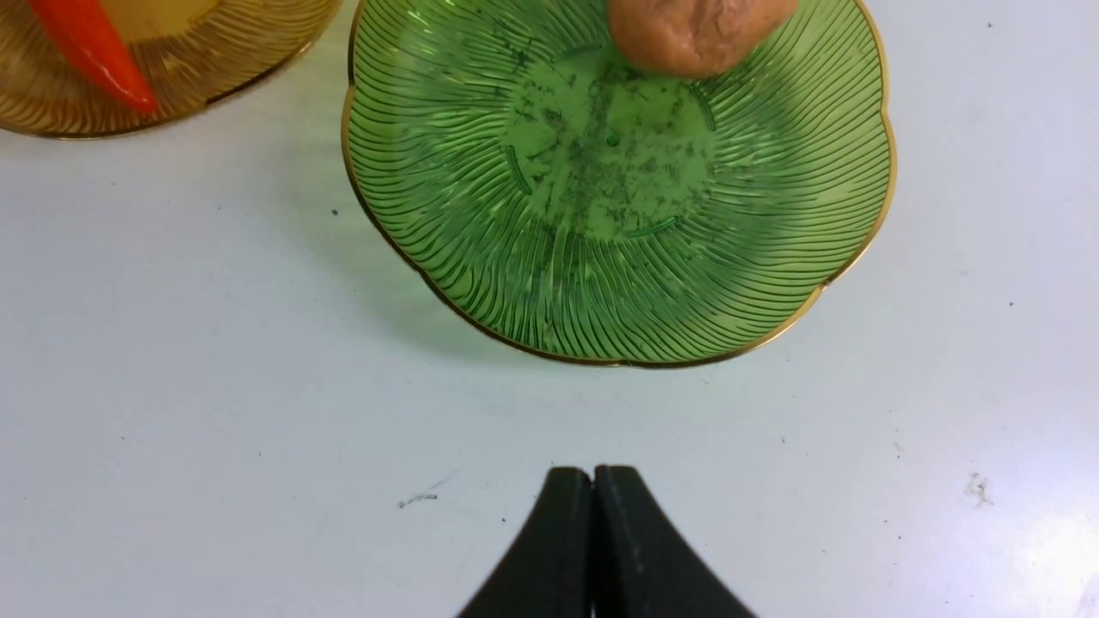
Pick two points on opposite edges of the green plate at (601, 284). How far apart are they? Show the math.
True span ≈ 24.3 cm
Edges: (351, 183), (895, 183)
Span in the image = 895 − 351 = 544 px
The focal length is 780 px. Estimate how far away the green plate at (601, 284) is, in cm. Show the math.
Depth = focal length × true span / span in the image = 780 × 24.3 / 544 = 34.8 cm
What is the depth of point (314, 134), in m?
0.382
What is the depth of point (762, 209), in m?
0.383
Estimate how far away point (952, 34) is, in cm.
42.6
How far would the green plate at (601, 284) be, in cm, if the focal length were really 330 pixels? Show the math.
Depth = focal length × true span / span in the image = 330 × 24.3 / 544 = 14.7 cm
